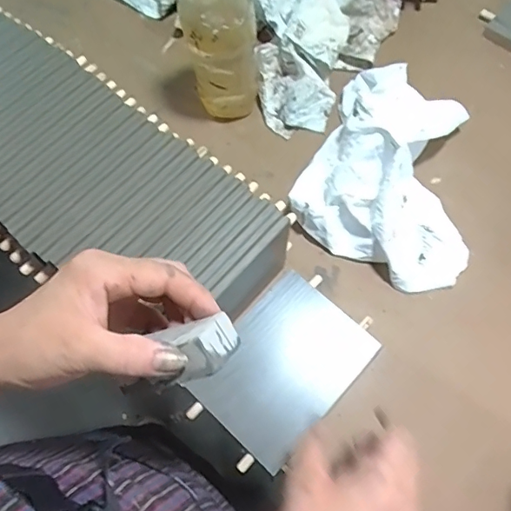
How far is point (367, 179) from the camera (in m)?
0.443
